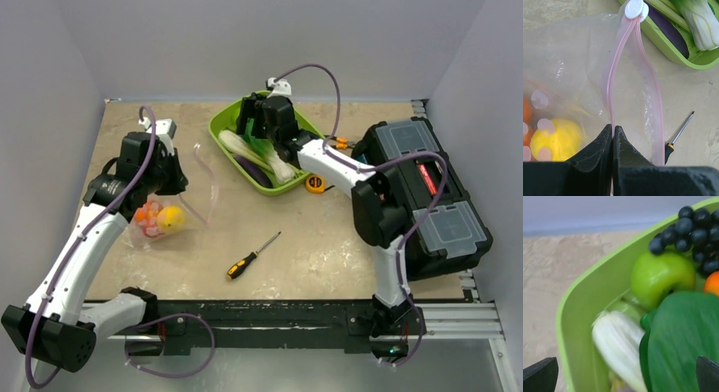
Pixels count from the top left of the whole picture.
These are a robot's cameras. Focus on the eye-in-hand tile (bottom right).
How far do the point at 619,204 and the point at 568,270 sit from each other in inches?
5.63

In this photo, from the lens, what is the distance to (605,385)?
0.284m

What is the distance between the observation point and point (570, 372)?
0.256 m

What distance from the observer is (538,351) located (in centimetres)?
38.5

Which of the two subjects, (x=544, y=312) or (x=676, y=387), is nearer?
(x=676, y=387)

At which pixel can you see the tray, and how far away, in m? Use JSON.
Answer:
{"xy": [574, 311], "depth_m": 0.311}

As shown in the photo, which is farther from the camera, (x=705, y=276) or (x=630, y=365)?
(x=705, y=276)

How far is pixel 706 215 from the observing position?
0.255 m

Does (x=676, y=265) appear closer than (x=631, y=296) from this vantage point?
Yes

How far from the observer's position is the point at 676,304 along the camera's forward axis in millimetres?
218

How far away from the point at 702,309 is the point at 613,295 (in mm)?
160

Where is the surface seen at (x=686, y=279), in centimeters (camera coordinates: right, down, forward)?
(7.4, -1.6, 27.2)

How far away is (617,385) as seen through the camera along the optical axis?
0.925 feet

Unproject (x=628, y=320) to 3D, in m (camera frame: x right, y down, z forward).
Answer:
(0.009, 0.033, 0.304)

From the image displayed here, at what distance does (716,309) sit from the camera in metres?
0.212

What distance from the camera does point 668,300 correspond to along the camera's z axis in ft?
0.737

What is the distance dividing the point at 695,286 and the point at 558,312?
6.61 inches

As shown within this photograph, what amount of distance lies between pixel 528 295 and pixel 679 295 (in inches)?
12.53

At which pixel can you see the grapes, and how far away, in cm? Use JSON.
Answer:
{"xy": [700, 227], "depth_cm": 26.0}
